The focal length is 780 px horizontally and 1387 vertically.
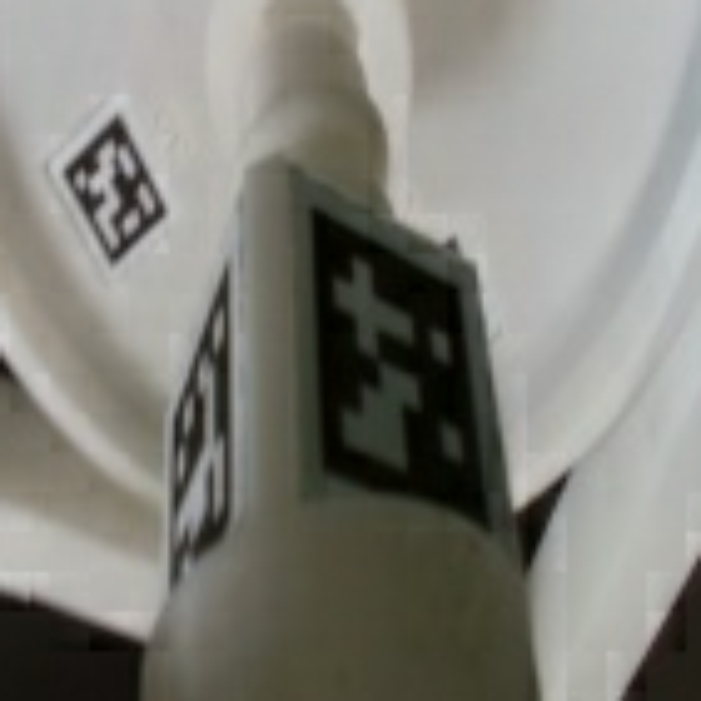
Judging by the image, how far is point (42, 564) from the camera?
0.724ft

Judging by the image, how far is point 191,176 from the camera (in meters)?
0.202

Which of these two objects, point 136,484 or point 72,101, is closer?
point 72,101

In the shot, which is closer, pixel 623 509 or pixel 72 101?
pixel 72 101

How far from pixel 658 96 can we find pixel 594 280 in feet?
0.100

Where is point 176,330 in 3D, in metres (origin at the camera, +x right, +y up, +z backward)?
(-0.049, 0.003, -0.219)

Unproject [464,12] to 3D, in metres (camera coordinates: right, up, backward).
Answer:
(0.026, 0.044, -0.187)

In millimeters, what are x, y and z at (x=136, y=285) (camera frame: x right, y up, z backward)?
(-59, 10, -213)

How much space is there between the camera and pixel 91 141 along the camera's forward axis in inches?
7.78

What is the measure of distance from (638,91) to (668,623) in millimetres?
118

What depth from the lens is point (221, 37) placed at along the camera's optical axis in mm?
161

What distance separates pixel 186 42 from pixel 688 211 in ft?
0.404

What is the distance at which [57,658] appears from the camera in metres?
0.275

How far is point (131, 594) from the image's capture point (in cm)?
22.5

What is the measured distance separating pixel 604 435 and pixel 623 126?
0.046 meters

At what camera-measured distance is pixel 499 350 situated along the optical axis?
221 millimetres

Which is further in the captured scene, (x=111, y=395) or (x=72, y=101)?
(x=111, y=395)

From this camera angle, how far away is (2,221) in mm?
200

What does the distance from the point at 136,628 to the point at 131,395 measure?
1.59 inches

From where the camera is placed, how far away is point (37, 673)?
27.9 cm

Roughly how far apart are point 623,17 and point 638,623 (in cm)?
9.6
